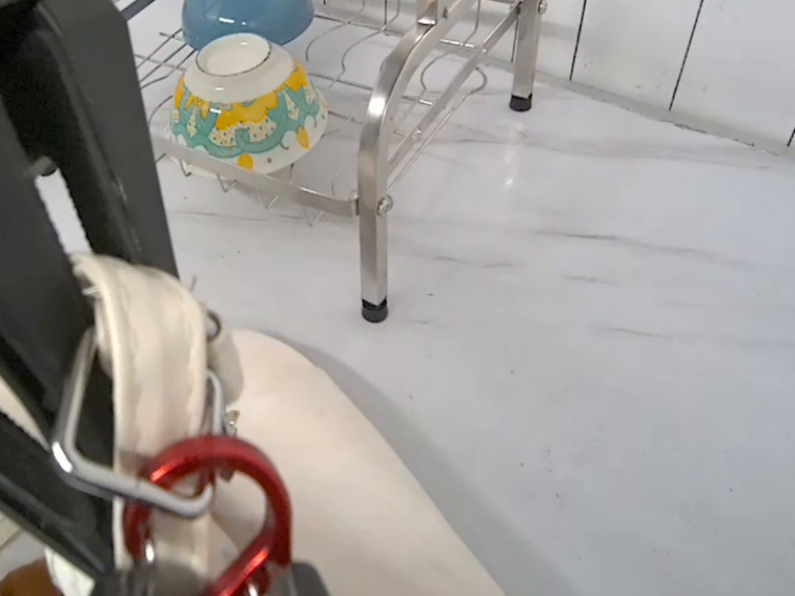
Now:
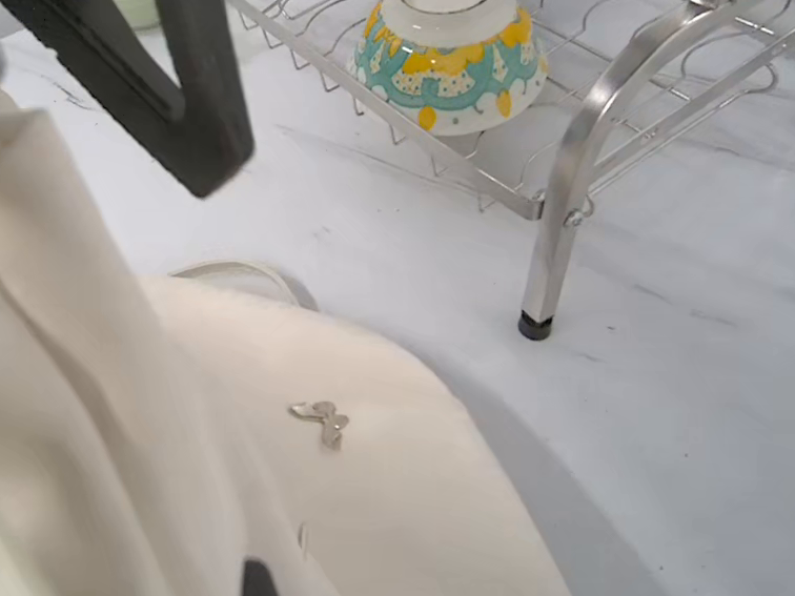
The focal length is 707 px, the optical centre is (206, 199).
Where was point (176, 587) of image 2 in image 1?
moved
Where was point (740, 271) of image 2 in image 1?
[505, 225]
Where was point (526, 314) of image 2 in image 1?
[366, 302]
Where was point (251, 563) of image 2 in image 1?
moved
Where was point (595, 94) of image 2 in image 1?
[373, 106]
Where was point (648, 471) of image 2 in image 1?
[489, 393]
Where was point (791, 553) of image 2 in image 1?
[599, 416]
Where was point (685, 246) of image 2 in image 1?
[462, 217]
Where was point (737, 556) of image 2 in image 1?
[567, 433]
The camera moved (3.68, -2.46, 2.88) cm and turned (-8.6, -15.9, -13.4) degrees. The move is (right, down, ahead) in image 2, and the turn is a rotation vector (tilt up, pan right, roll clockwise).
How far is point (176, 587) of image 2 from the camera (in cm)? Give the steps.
Match in image 1: it moved, so can't triangulate
Depth ≈ 7.4 cm
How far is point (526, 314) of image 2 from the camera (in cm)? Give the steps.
Match in image 1: (366, 302)
Lens distortion: small
With the camera's turn undone = (366, 302) rotated by (8.6, 15.9, 13.4) degrees = (567, 262)
Disparity in y = 262 - 314 = -52 px
Pixels from centre = 262 - 199 = 63 px
Depth = (focal length * move down - pixels from centre * move ahead) / disparity = (707 * (-2.46) - 63 * 2.88) / (-52) = (-1739.22 - 181.44) / (-52) = -1920.66 / (-52) = 36.9 cm
